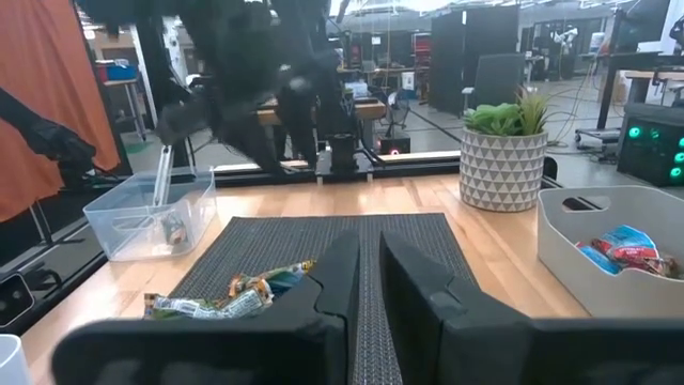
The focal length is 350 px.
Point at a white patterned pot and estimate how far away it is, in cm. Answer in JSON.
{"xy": [502, 159], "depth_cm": 52.9}
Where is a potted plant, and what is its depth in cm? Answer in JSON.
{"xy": [504, 138], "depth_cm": 51.8}
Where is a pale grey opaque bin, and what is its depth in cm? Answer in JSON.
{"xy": [633, 293], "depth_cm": 27.6}
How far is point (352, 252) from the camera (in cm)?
8.6
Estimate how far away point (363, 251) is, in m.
0.478
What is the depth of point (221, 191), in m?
0.748
